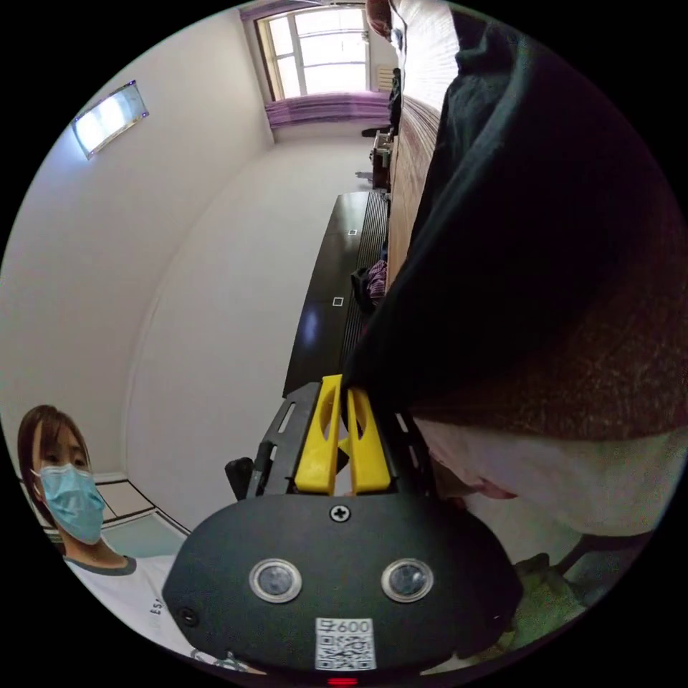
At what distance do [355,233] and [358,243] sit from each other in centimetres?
17.2

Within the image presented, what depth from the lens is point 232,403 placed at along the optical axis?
164.8 cm

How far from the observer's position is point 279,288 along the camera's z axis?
1.94m

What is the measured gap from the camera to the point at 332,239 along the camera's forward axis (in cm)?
208.7

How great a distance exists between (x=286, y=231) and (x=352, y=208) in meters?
0.89

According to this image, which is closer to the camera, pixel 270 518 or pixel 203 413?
pixel 270 518

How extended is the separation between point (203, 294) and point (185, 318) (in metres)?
0.32

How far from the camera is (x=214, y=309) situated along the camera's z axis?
1.83 m

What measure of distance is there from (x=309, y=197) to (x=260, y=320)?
194.6 cm

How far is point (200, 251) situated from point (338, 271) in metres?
1.77

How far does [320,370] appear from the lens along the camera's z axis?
1.72 metres

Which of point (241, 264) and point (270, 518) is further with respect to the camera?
point (241, 264)

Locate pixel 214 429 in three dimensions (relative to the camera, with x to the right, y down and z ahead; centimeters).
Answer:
(-113.8, 69.2, 157.6)

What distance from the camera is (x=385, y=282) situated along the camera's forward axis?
4.162ft

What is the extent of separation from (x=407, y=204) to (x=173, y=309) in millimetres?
2443

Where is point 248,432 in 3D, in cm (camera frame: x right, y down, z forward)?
(-79.4, 68.7, 159.4)

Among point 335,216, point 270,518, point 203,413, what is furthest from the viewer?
point 335,216

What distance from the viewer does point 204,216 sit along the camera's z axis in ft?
6.83

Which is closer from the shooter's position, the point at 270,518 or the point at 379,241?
the point at 270,518

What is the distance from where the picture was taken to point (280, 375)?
1.73 metres

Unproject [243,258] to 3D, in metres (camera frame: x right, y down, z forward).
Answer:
(-1.080, -1.069, 1.990)

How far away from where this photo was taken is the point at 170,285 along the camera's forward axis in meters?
1.86

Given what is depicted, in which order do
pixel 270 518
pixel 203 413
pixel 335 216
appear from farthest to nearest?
pixel 335 216 → pixel 203 413 → pixel 270 518
